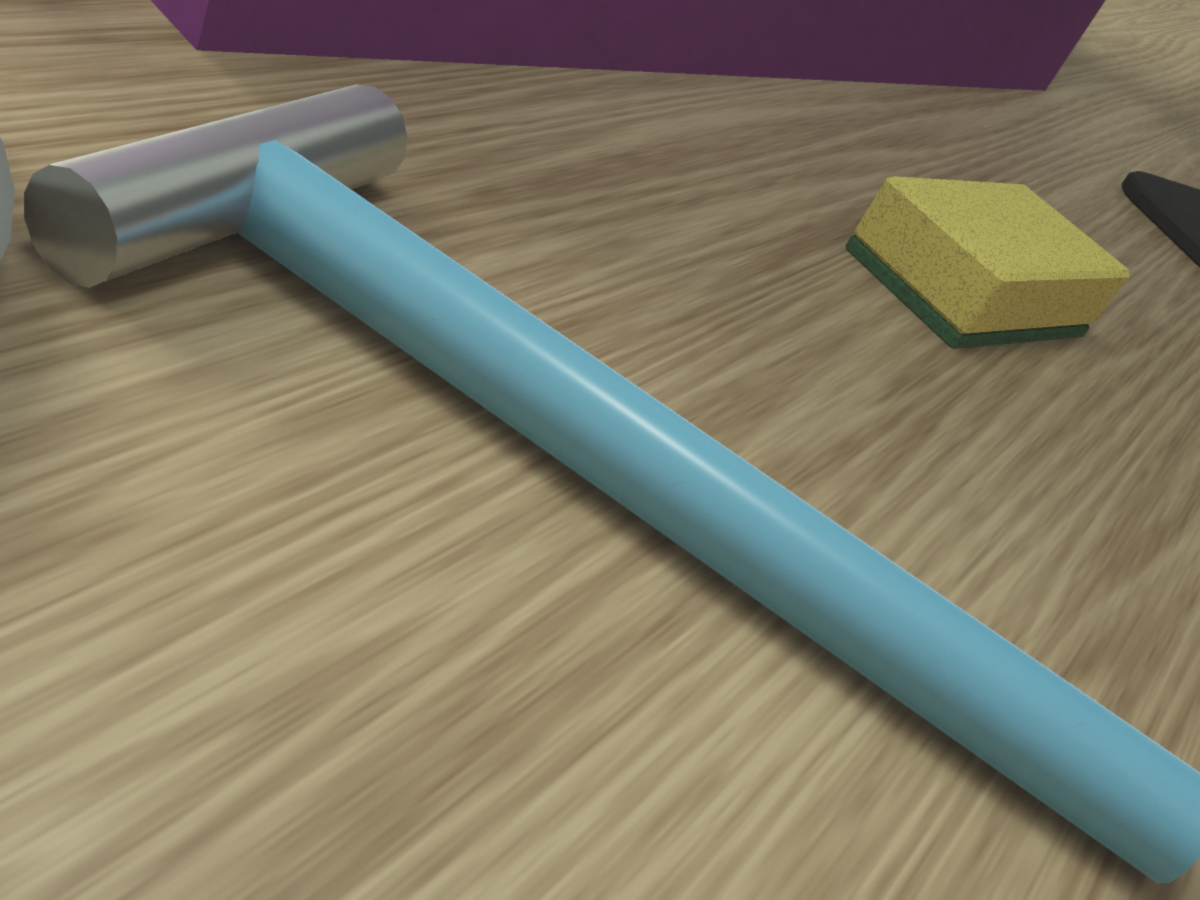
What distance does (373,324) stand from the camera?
0.308m

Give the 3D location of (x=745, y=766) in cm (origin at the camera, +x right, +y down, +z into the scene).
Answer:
(2.9, 6.3, 25.6)

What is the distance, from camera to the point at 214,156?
0.298m

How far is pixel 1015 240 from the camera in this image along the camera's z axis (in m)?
0.466

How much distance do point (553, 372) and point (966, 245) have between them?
211 mm

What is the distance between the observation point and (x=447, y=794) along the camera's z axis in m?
0.222

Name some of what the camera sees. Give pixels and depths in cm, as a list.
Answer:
- sponge (984, 261): 43.9 cm

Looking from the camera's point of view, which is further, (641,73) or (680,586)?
(641,73)

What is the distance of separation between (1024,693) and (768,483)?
71 mm

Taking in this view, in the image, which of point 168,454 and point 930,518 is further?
point 930,518

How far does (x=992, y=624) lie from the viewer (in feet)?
1.087

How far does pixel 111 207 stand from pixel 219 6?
14.1 centimetres

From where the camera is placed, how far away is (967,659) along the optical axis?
0.901ft

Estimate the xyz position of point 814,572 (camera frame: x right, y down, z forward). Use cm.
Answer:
(4.7, 2.7, 28.0)

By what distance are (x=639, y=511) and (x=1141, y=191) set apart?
512 mm

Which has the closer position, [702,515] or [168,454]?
[168,454]

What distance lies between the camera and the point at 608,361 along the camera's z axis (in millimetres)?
352

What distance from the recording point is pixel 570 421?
0.956 ft
